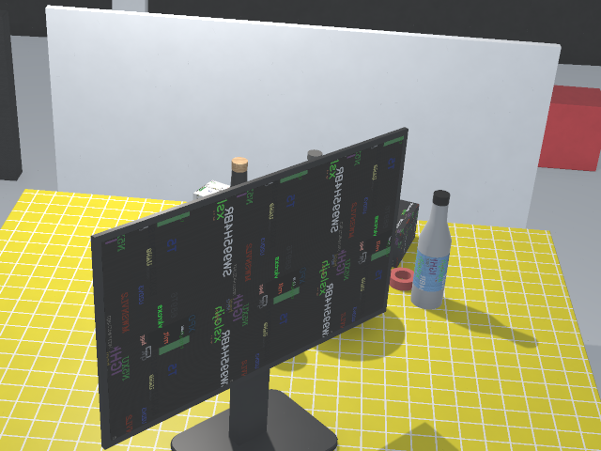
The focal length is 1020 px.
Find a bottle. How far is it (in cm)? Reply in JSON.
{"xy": [432, 256], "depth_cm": 186.5}
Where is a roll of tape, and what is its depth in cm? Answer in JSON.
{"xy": [399, 277], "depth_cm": 200.8}
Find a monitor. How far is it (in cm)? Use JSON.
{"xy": [242, 297], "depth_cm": 140.5}
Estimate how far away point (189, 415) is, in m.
1.629
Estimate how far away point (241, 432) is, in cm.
155.3
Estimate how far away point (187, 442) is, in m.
1.563
